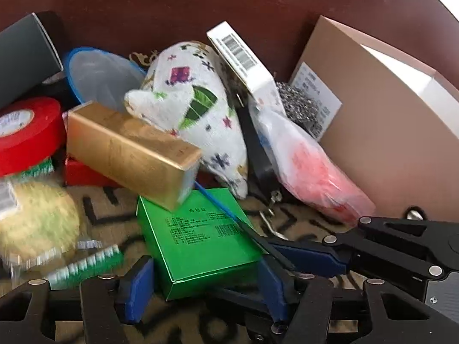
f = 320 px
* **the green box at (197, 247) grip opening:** 4.7 centimeters
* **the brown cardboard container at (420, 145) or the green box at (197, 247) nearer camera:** the green box
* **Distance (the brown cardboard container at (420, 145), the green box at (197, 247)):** 19.3 centimeters
